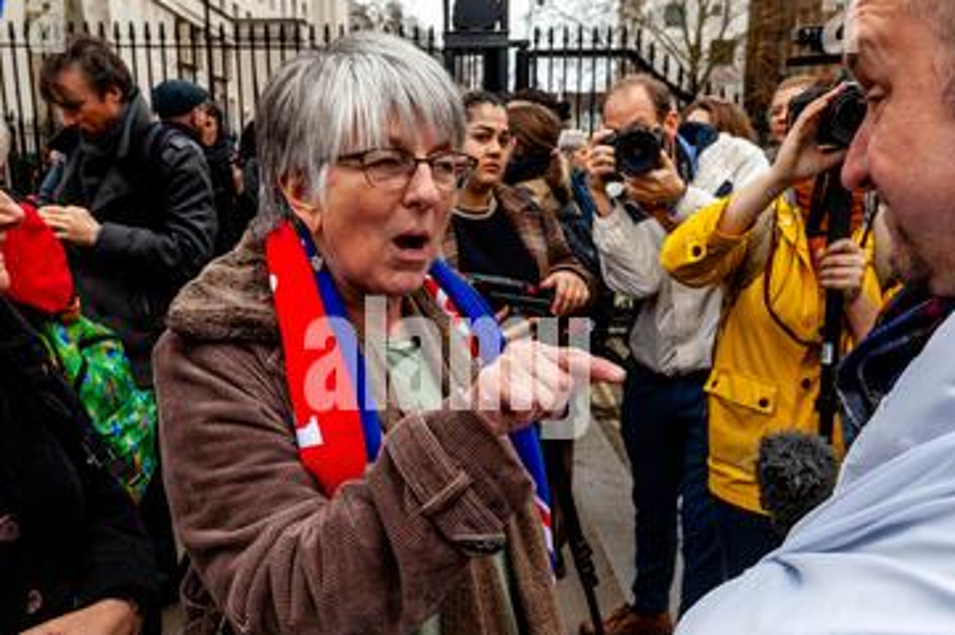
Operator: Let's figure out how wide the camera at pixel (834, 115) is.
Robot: Roughly 14 centimeters.
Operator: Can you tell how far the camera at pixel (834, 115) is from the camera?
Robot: The depth is 243 centimeters.
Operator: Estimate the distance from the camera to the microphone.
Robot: Close to 199 centimeters.
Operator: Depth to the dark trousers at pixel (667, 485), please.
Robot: The camera is 352 centimeters from the dark trousers at pixel (667, 485).
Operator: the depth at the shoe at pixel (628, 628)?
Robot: That's 363 centimeters.
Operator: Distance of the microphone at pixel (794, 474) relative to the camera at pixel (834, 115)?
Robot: Around 84 centimeters.
